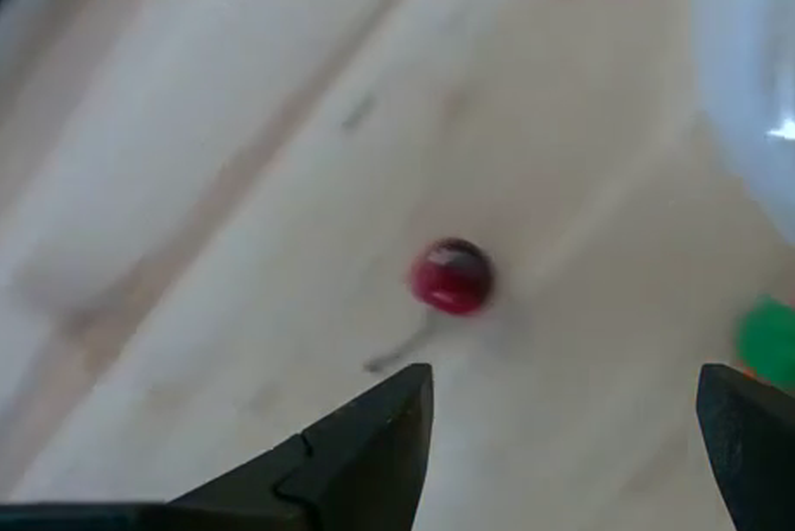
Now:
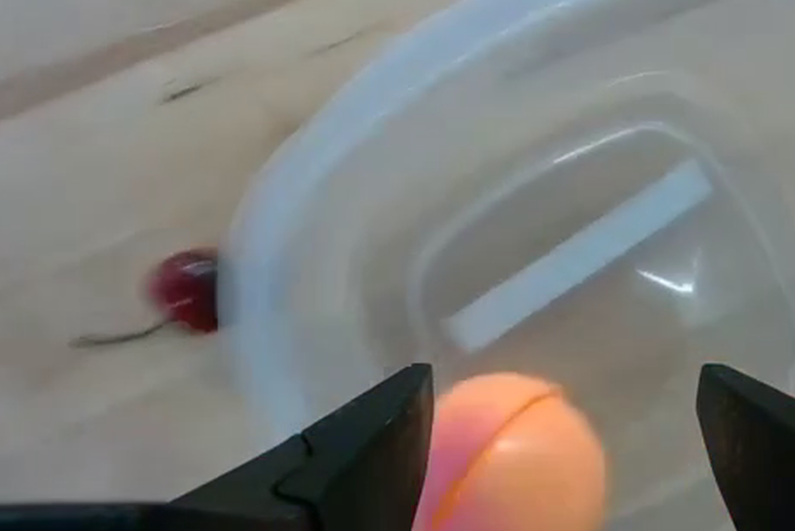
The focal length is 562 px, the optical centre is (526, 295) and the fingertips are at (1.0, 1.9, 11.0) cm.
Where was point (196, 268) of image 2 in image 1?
[440, 259]
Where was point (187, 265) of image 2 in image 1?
[433, 258]
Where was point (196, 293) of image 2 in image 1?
[444, 283]
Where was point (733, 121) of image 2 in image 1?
out of view
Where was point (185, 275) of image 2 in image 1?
[434, 267]
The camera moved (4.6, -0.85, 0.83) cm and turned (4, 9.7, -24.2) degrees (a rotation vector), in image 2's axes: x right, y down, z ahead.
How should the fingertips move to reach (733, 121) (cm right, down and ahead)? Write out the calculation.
Same point in image 1: out of view, so can't triangulate
Depth ≈ 17.3 cm
Right of the camera = (x − centre x) × depth / focal length = (733 − 526) × 17.3 / 562 = 6.4 cm
Down from the camera = (y − centre y) × depth / focal length = (121 − 295) × 17.3 / 562 = -5.4 cm
From the fingertips = (right, down, depth) − fingertips = (6.4, -5.4, 17.3) − (1.0, 1.9, 11.0) = (5.4, -7.3, 6.3) cm
Is that point where the fingertips would close? no
